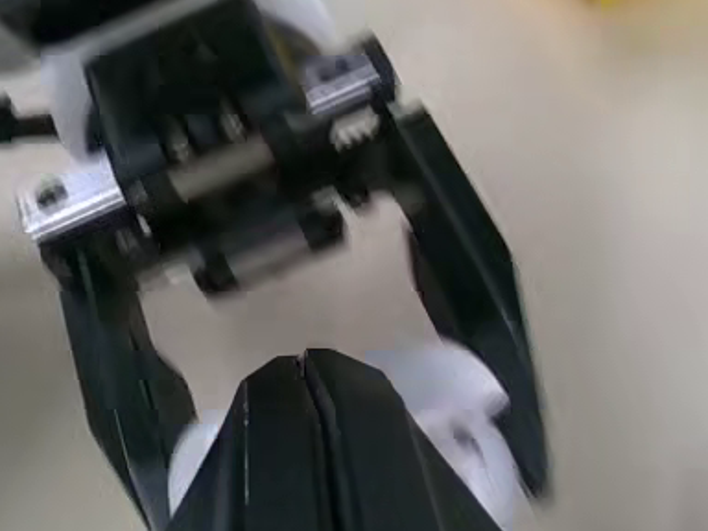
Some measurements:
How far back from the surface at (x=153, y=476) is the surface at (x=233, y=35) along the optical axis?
3.4 centimetres more distance.
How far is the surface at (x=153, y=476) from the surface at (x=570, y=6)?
Straight line: 27.0 centimetres.
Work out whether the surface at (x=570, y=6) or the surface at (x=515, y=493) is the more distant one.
The surface at (x=570, y=6) is the more distant one.
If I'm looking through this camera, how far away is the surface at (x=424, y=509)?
It's roughly 6.5 centimetres from the lens.
